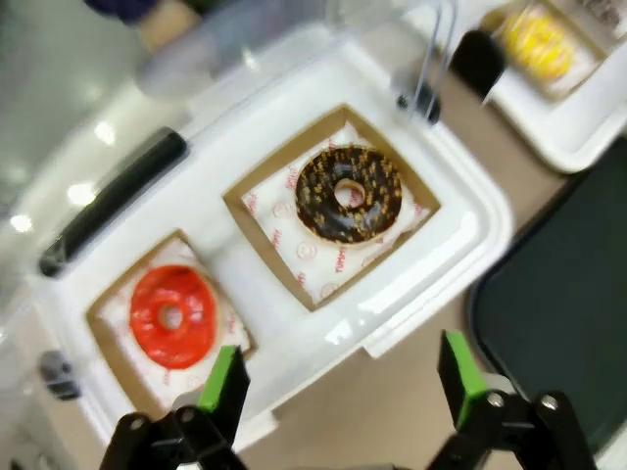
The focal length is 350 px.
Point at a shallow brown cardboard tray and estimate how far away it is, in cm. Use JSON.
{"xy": [343, 115], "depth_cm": 31.5}
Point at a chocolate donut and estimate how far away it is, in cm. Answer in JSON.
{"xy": [356, 166], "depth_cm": 29.2}
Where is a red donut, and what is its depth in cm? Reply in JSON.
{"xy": [177, 289], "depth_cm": 28.9}
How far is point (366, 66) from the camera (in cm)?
32.5
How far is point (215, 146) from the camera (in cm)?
34.6
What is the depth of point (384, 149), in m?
0.308
